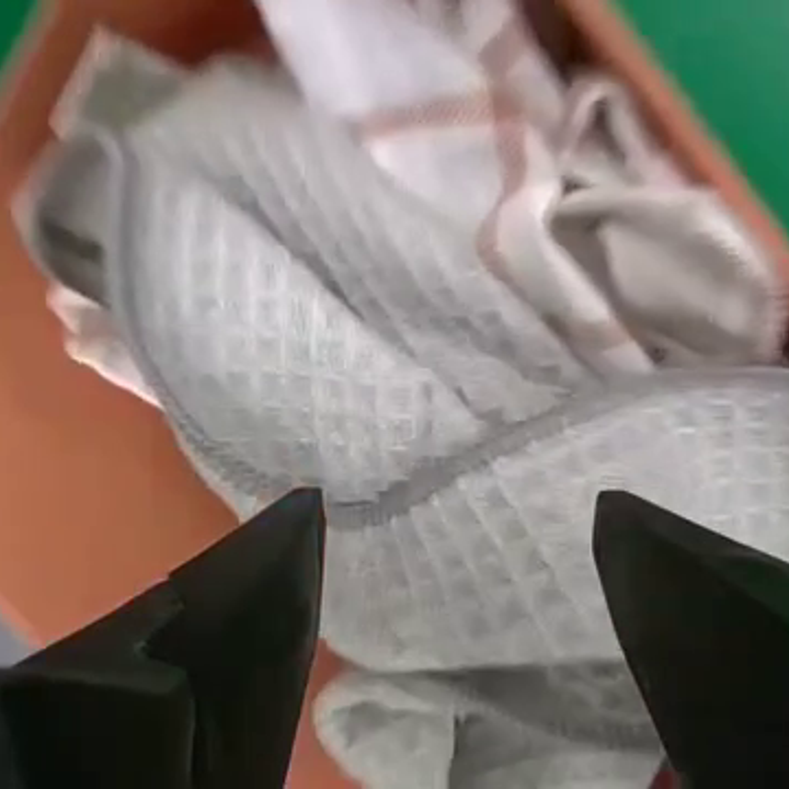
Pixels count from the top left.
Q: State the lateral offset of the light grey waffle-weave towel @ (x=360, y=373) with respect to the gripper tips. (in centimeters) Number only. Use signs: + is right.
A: -2.1
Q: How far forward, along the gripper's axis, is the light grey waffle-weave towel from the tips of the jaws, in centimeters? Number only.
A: 5.3
